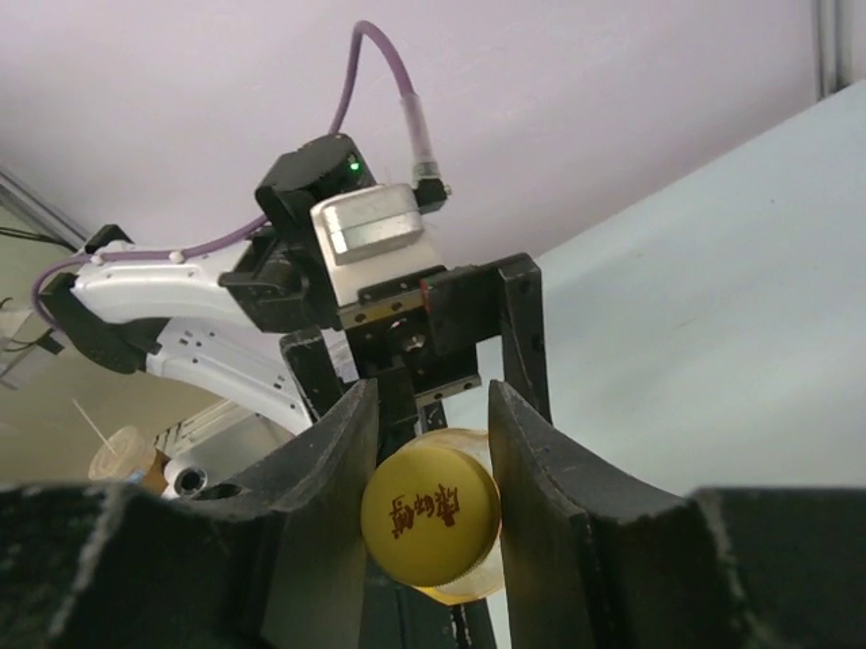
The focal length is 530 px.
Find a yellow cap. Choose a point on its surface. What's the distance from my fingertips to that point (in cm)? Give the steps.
Where the fingertips would meet: pixel (434, 387), depth ≈ 14.9 cm
Yellow cap: pixel (430, 500), depth ≈ 10.1 cm
Forward = object depth − fingertip depth = 10.1 − 14.9 = -4.8 cm
Right of the fingertips ≈ 0.0 cm
Down from the fingertips ≈ 1.6 cm
Distance = √(forward² + right² + down²) = √((-4.8)² + 0.0² + 1.6²) = 5.1 cm
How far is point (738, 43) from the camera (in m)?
0.72
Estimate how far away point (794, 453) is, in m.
0.47
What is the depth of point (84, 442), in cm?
105.8
